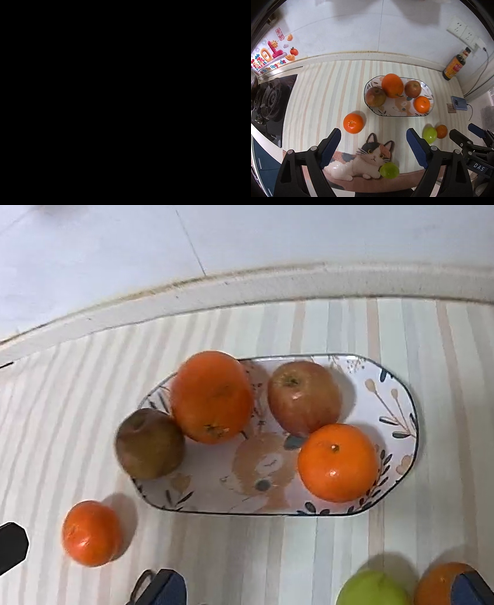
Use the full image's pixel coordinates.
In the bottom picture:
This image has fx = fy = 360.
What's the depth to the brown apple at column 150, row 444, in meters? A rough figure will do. The brown apple at column 150, row 444 sits about 0.30 meters away.
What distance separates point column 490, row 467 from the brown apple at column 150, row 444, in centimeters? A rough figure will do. roughly 30 centimeters
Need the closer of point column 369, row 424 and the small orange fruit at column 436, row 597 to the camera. The closer one is the small orange fruit at column 436, row 597.
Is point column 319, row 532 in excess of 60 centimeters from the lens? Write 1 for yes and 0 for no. 0
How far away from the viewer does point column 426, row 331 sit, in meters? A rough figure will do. 0.36 meters, roughly.
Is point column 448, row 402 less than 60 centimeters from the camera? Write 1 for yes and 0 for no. 1
